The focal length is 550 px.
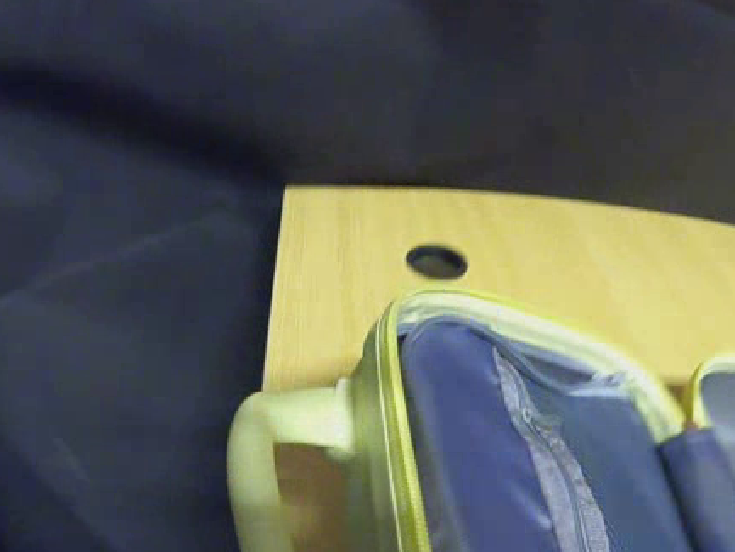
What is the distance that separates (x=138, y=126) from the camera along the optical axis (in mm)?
445

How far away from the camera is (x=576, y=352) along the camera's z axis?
0.724ft

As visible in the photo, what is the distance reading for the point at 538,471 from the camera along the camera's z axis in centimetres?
17.2

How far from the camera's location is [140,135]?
1.475ft

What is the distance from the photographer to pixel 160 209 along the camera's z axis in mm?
478
